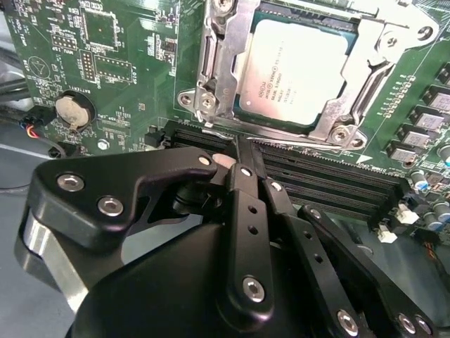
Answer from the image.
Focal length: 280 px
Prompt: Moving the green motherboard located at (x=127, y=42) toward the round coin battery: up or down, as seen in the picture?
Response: down

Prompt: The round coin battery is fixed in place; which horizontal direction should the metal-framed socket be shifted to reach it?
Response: left

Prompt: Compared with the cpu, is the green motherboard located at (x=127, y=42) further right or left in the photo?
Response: left

